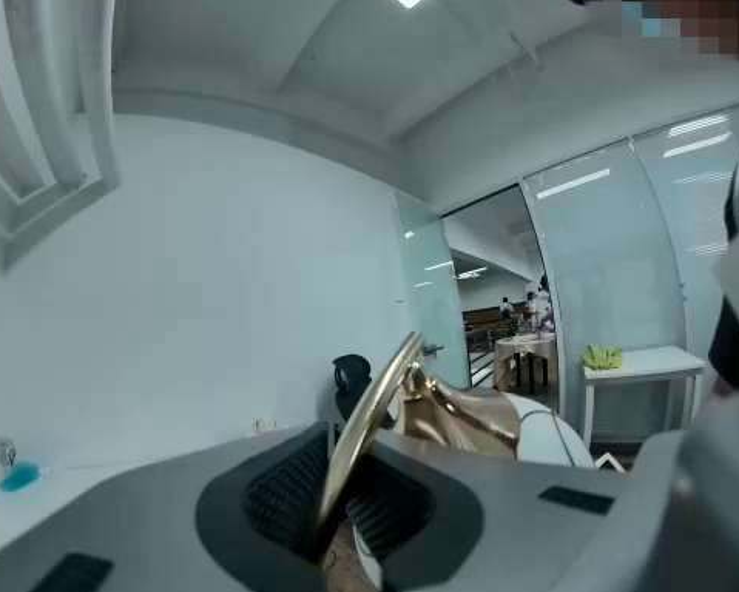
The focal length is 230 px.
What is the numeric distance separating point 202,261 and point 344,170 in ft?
4.131

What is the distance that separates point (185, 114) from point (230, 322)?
4.553 ft

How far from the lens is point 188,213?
2.829ft

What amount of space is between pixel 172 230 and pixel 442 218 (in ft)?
8.040

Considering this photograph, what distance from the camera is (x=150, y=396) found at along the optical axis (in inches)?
24.60

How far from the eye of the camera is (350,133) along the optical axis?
2015 millimetres

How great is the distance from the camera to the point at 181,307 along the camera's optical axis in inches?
30.99

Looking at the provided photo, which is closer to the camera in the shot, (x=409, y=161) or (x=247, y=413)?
(x=247, y=413)

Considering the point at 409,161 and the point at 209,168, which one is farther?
the point at 409,161

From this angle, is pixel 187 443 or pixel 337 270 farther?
pixel 337 270

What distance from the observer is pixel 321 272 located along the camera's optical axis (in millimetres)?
1340

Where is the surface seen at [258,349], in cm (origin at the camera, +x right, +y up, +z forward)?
(-52.1, -25.4, 100.0)

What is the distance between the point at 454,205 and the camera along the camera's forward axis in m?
2.351

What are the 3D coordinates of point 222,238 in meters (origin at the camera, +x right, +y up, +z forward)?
(-0.695, 0.290, 0.967)

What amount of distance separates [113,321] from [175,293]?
0.284 m

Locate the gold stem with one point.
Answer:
(361, 427)

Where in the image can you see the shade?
(554, 437)

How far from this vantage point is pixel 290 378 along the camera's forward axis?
108.7cm

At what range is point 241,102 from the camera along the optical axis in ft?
4.161
